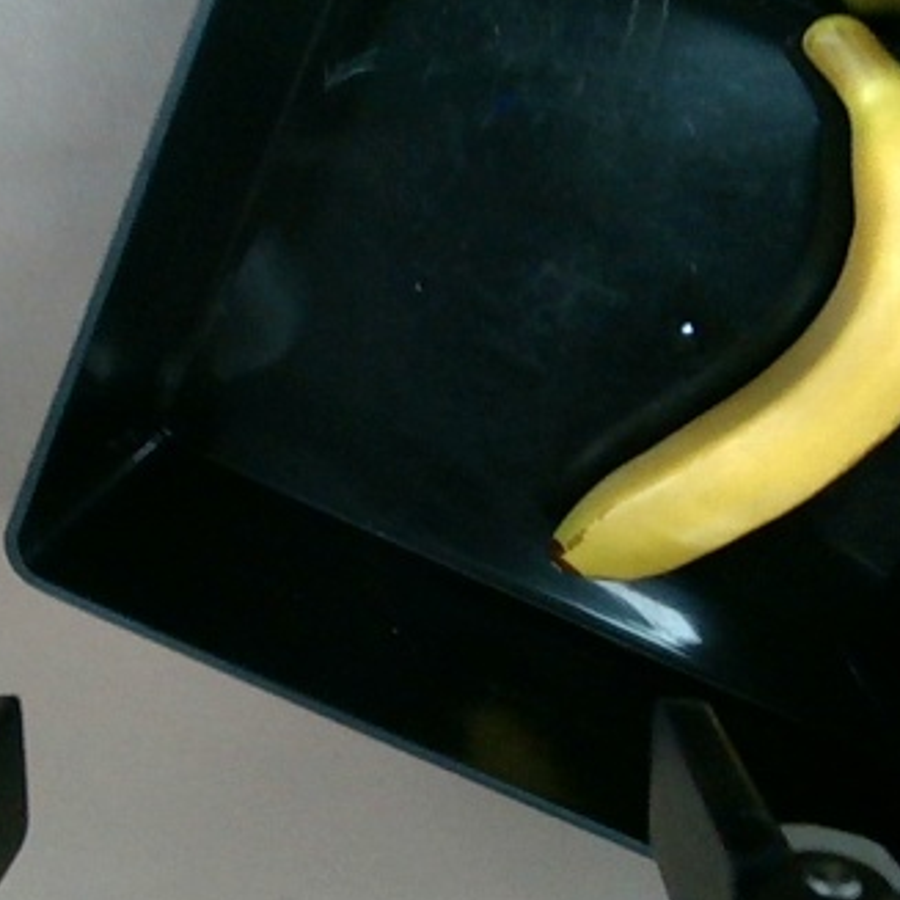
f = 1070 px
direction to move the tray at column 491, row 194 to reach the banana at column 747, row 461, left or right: right
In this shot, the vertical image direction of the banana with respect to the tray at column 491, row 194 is down.
